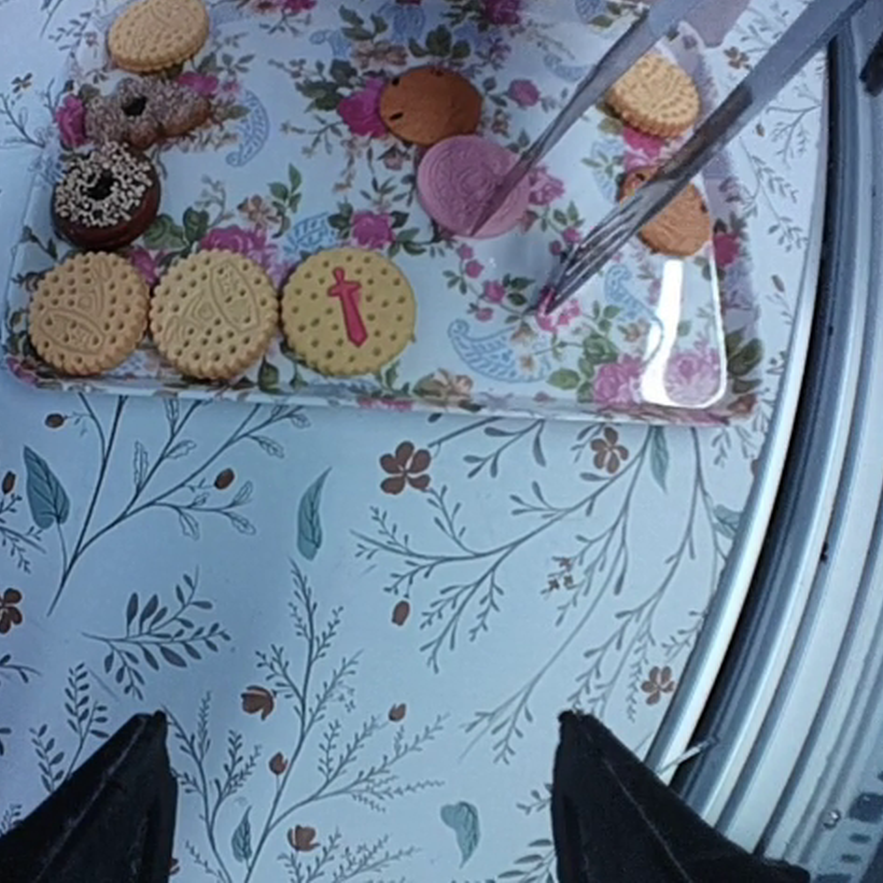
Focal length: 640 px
1. Find how much the flowery tray located at (516, 389) is above or below the end effector axis, per the wrist camera. Roughly is fine.
2 millimetres up.
2. Quick one: in the hand's frame, is the cookies located at (213, 312) up or down from the tool line, and how far? Roughly is fine.
30 millimetres up.
3. what's the forward distance to the flowery tray located at (516, 389) from the fingertips along the approach axis
Roughly is fine.
149 millimetres.
4. Give me the depth of the pink cookie located at (469, 180). Roughly is fine.
236 millimetres.
5. Operator check: the pink cookie located at (469, 180) left or right of TCP?
Right.
